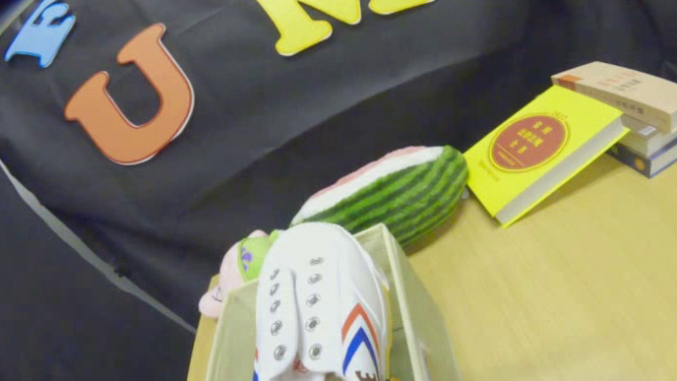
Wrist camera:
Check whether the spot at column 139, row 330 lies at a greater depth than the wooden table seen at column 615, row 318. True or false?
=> true
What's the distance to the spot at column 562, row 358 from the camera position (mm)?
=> 208
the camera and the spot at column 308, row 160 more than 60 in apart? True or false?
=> false
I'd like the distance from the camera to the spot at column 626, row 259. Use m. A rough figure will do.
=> 0.25
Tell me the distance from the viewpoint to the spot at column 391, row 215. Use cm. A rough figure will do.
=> 42
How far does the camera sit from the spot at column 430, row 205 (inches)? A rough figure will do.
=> 16
